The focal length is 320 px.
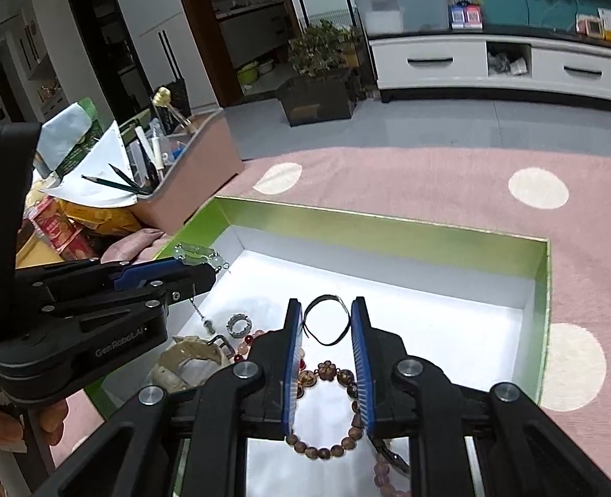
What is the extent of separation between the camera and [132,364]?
0.234m

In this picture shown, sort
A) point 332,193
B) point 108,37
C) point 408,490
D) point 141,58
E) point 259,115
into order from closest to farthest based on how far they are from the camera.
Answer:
point 408,490, point 332,193, point 259,115, point 141,58, point 108,37

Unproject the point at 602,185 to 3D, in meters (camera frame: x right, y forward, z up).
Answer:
(0.333, 0.238, 0.064)

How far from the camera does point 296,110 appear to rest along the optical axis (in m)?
1.657

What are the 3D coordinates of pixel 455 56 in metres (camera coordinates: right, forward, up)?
(0.728, 1.238, 0.937)

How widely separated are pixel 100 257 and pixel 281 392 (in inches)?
18.68

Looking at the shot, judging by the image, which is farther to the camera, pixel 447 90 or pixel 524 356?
pixel 447 90

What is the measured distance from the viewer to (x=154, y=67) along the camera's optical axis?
2390mm

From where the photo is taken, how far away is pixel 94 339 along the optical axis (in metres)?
0.100

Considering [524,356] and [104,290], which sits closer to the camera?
[524,356]

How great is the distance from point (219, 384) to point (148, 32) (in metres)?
3.122

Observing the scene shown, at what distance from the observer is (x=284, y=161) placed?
44.9cm

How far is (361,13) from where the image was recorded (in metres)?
1.280

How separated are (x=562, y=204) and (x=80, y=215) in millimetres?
579

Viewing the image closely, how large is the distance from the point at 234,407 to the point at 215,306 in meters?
0.237

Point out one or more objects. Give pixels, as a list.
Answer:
- brown bead bracelet (327, 408)

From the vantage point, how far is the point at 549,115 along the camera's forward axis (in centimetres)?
112.8

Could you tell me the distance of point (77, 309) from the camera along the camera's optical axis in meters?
0.119
